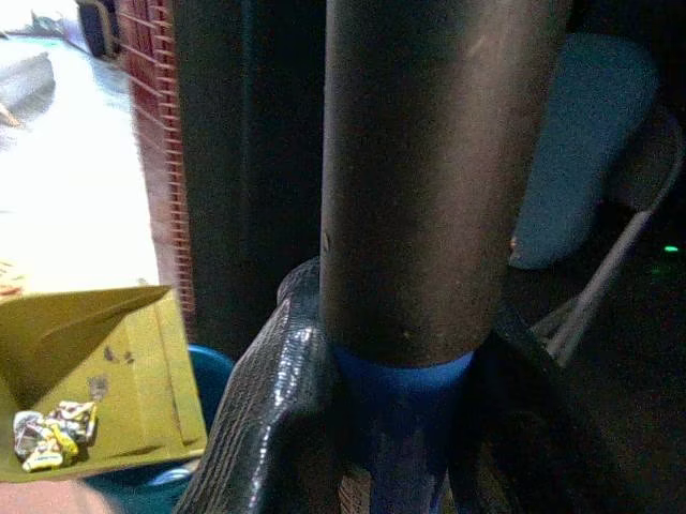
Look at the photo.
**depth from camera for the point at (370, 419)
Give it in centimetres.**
about 6.3 cm

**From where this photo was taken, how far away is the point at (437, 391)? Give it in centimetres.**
about 6.2 cm

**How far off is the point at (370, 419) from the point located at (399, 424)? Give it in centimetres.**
about 0.4 cm

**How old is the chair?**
Can't tell from the photo

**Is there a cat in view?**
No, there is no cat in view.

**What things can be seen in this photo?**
Yellow open container, crumpled wrappers, brown tube with blue end, blue-grey chair, brick wall

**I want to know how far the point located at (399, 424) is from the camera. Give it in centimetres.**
about 6.2 cm

